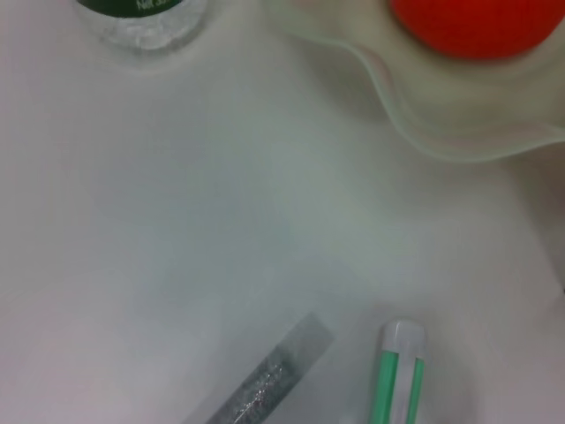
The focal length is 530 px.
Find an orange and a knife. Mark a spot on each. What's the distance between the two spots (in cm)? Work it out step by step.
Orange: at (477, 26), depth ≈ 20.6 cm
Knife: at (403, 380), depth ≈ 18.9 cm
Offset across the image ≈ 13.3 cm
Depth offset = 20.6 − 18.9 = 1.7 cm
Total distance = √(offset across the image² + depth offset²) = √(13.3² + 1.7²) = 13.4 cm
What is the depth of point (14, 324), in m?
0.20
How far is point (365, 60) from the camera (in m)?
0.17
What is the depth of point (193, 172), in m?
0.22
